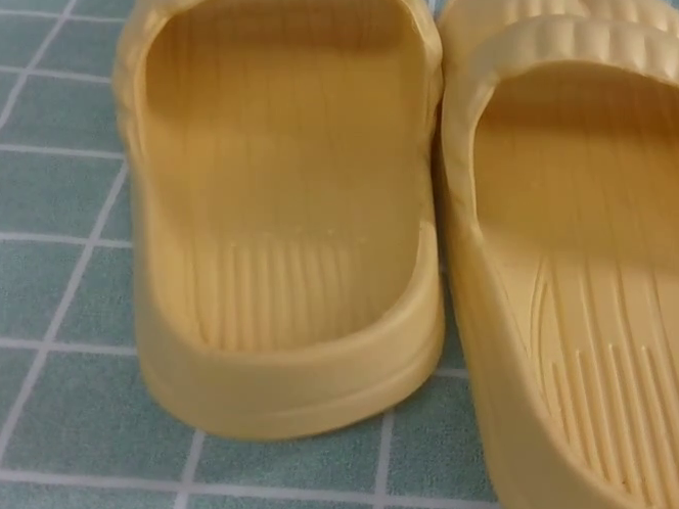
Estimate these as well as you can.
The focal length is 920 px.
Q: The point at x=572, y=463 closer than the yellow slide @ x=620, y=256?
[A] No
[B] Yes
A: B
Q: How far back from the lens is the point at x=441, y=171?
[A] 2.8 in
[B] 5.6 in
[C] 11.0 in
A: C
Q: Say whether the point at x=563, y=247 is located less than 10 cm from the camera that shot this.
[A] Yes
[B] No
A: B
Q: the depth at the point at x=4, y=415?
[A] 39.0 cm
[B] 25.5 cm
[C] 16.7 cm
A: B
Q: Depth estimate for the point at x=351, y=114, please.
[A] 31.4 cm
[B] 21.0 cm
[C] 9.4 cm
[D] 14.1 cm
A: A
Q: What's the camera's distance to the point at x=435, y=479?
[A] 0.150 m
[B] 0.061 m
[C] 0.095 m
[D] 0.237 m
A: D
